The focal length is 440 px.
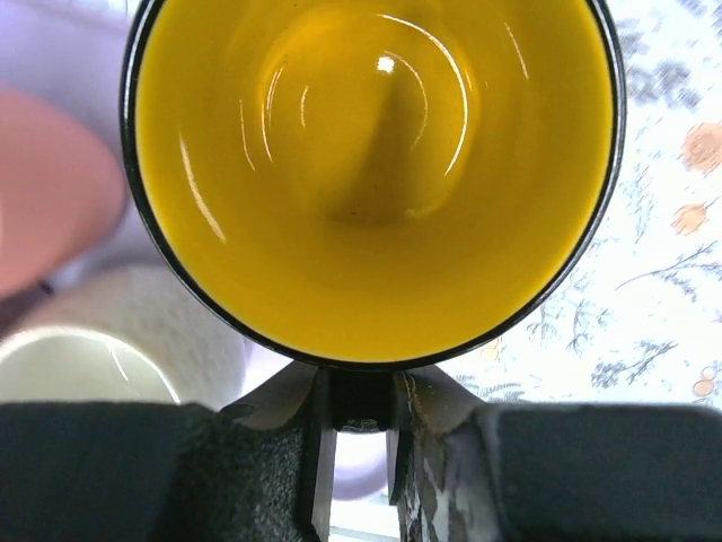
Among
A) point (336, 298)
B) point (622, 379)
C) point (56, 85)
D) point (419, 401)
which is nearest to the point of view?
point (419, 401)

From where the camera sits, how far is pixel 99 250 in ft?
0.760

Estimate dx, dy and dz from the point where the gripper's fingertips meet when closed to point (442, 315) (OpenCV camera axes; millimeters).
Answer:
(18, -10, -53)

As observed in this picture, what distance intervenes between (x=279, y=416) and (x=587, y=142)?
0.076m

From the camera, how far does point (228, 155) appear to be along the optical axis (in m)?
0.111

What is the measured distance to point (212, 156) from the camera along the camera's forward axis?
103 millimetres

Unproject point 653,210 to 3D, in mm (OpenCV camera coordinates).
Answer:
(161, -37, 244)

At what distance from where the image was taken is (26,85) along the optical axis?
0.212 metres

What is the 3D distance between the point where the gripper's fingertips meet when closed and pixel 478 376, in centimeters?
13.7

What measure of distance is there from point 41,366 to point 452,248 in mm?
177

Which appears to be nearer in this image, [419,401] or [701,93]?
[419,401]

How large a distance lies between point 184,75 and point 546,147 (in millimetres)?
79

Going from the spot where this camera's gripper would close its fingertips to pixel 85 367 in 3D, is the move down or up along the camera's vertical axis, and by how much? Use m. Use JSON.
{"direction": "down", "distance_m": 0.025}

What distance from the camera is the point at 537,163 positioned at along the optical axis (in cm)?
10.2

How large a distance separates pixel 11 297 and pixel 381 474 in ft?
0.708

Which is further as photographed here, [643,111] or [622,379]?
[622,379]

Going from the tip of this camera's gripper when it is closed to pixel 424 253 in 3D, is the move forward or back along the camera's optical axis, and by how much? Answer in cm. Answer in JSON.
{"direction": "back", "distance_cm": 2.9}

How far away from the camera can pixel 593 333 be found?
0.258 m

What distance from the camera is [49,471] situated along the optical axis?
0.031 metres

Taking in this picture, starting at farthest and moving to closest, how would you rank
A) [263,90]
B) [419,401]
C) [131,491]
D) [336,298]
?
[263,90] > [336,298] > [419,401] > [131,491]

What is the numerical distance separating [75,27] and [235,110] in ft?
0.516

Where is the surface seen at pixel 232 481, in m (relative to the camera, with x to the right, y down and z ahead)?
(-0.011, 0.018, 0.038)

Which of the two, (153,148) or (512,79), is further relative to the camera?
(512,79)

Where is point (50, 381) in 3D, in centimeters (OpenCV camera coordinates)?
(-13.6, 4.5, 18.9)

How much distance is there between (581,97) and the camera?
3.41 inches

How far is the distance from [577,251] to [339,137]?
8.8 centimetres

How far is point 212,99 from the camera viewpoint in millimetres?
103
